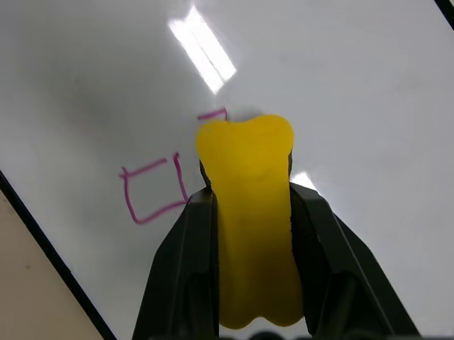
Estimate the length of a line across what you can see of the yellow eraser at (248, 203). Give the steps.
Actual span: about 5.8 cm
Opposite edges: (244, 121), (255, 317)
Span in pixels = sqrt((255 - 244)^2 + (317 - 121)^2) = 196 px
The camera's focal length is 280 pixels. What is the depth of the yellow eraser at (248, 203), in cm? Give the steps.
Distance from the camera = focal length * actual span / span in pixels = 280 * 5.8 / 196 = 8.3 cm
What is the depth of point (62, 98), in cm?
11.4
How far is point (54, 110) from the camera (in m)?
0.114
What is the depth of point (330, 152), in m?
0.115
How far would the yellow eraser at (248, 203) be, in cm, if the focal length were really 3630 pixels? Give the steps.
Distance from the camera = focal length * actual span / span in pixels = 3630 * 5.8 / 196 = 107.4 cm
